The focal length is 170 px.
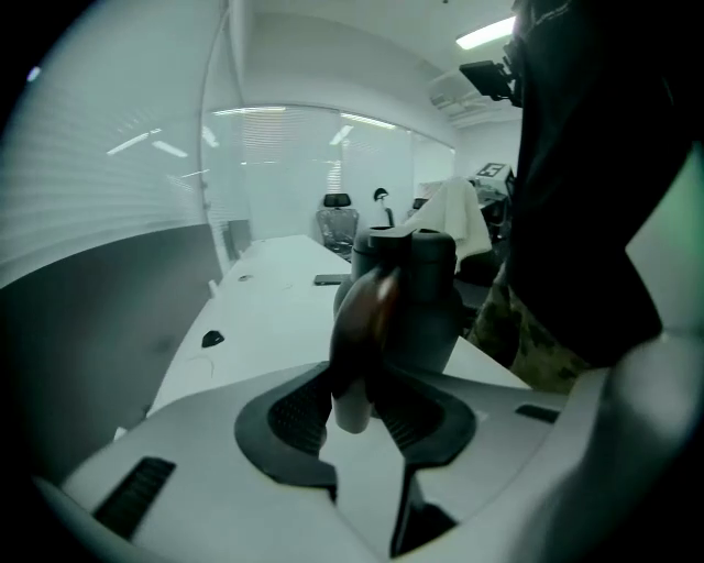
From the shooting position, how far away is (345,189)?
213.7 centimetres

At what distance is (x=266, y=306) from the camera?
0.459m

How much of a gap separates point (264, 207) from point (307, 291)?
1791 millimetres

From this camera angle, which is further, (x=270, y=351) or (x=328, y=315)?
(x=328, y=315)

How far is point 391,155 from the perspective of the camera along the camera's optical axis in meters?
2.235

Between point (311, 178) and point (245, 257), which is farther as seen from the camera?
point (311, 178)

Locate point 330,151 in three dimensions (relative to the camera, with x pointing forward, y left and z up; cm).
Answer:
(187.1, 27.5, 174.7)

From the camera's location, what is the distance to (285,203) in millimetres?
1874

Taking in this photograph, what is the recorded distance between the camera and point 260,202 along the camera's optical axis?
1.736 metres

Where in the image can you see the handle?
[360,329]

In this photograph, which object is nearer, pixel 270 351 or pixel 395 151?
pixel 270 351

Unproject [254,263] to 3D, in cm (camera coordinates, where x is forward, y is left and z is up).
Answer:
(90.4, 57.5, 10.9)

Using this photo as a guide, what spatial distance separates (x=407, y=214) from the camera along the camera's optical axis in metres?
2.687

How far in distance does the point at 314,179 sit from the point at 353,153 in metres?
0.722

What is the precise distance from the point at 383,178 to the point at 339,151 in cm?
79.1

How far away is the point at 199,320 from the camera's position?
1.234 ft

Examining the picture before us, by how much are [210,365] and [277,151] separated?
230.5 centimetres

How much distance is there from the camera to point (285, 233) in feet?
6.514
